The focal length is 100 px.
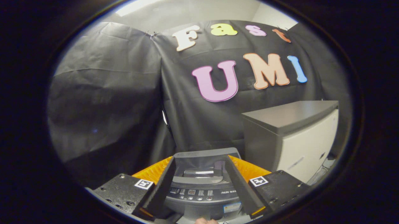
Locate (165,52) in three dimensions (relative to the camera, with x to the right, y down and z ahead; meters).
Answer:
(-0.193, -0.393, 0.480)

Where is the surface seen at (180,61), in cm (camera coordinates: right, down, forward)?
(-9.7, -30.0, 47.4)

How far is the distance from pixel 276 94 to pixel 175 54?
1.880 feet

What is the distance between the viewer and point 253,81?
1.364ft

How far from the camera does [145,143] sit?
0.434m

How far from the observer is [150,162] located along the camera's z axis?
41.3 centimetres

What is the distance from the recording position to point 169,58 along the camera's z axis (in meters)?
0.479

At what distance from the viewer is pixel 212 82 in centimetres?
46.3

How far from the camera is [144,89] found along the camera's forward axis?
0.455m

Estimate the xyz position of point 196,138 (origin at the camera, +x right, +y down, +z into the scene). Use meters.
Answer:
(-0.014, 0.145, 0.487)

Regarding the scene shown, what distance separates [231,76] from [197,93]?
0.608 feet

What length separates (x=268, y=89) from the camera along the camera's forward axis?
404 mm

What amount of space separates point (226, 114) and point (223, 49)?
1.267ft

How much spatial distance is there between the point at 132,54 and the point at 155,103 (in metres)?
0.364

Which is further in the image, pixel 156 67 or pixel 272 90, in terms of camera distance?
pixel 156 67

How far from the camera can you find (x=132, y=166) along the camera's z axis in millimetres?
318

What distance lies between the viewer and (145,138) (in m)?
0.443

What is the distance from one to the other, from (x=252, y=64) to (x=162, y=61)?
18.52 inches

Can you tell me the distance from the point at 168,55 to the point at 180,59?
3.54 inches

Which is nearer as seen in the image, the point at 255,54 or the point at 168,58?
the point at 255,54

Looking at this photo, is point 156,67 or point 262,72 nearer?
point 262,72
